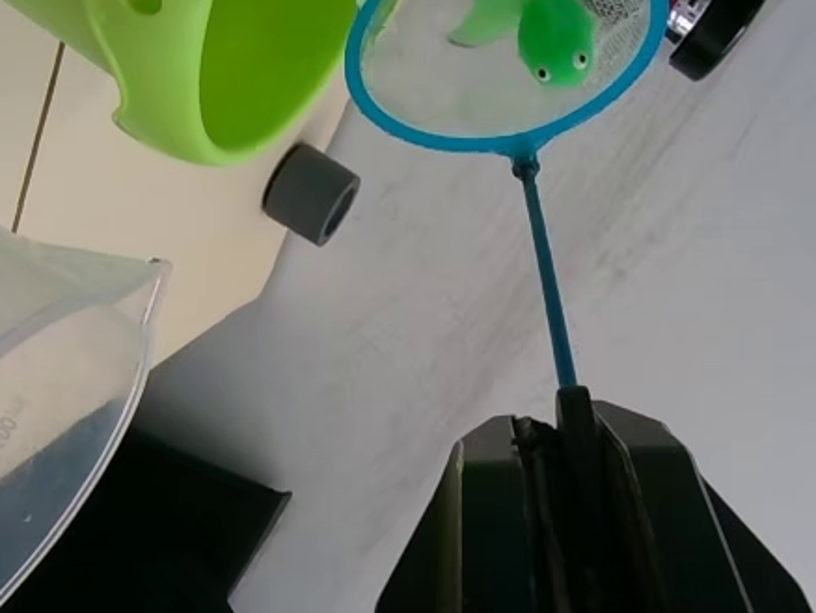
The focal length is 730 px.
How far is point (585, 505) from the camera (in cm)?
7.4
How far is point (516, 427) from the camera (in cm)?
9.1
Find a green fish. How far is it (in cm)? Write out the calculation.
Location: (552, 34)
Edge pixels: (457, 26), (595, 26)
Apparent size = 595 - 457 = 138 px
Real size ≈ 3.3 cm
Distance from the camera = focal length × real size / apparent size = 730 × 3.3 / 138 = 17.5 cm
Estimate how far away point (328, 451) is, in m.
0.76
